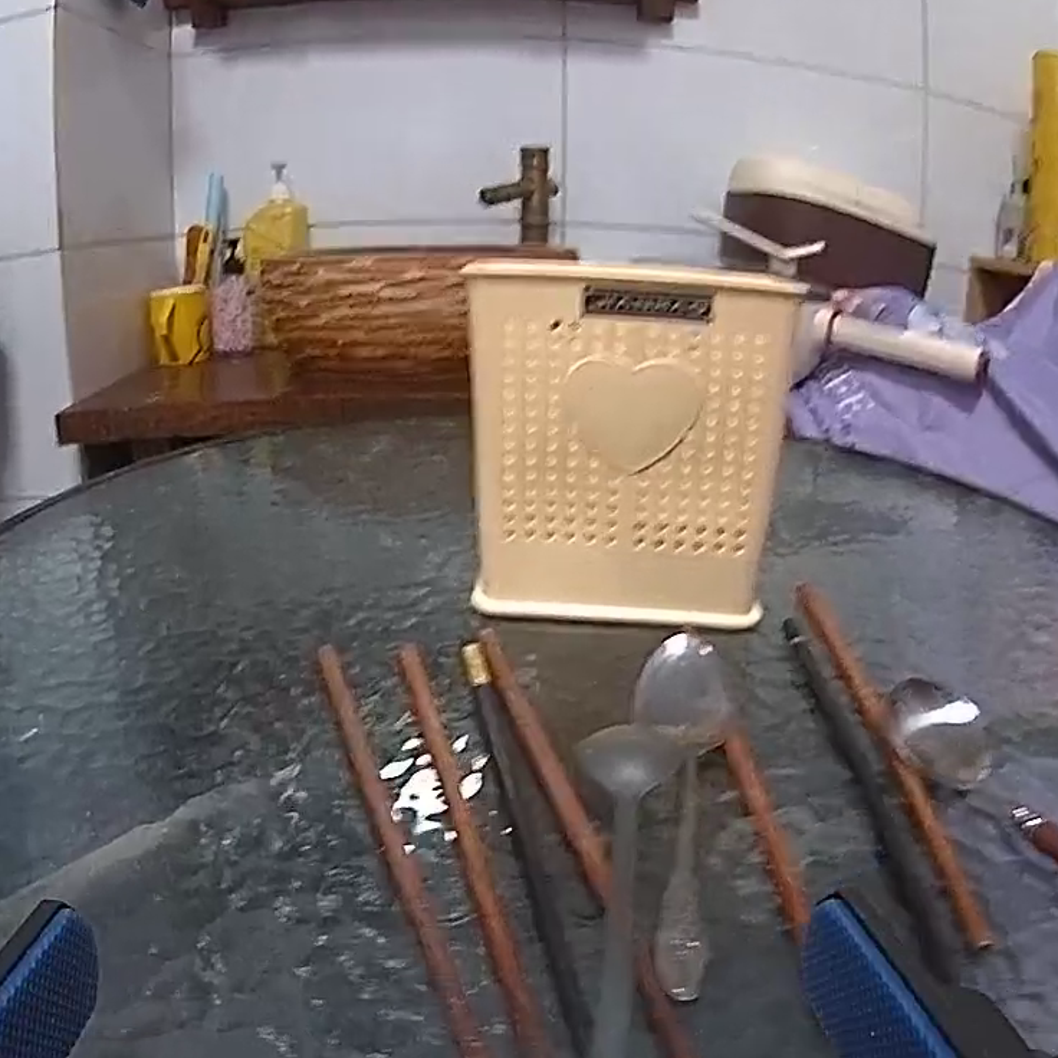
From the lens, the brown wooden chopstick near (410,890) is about 24.0 centimeters away.
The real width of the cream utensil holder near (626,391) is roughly 13.0 centimeters.
